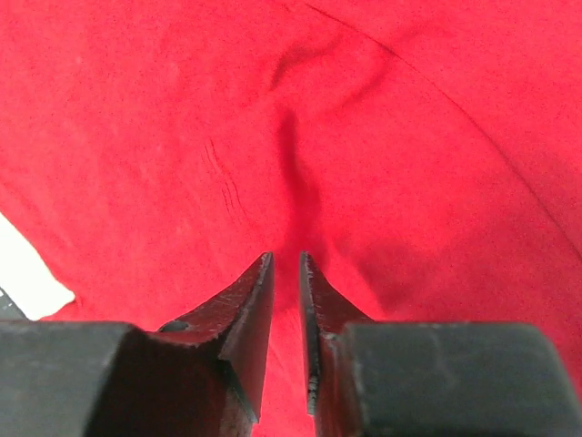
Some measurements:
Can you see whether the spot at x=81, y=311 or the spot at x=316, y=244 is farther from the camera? The spot at x=81, y=311
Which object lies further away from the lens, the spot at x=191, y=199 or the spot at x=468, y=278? The spot at x=191, y=199
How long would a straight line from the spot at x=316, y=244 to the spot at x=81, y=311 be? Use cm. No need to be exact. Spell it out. Twenty-one centimetres
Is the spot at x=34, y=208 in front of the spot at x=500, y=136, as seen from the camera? No
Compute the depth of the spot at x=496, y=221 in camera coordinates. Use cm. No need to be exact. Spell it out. Fifteen centimetres
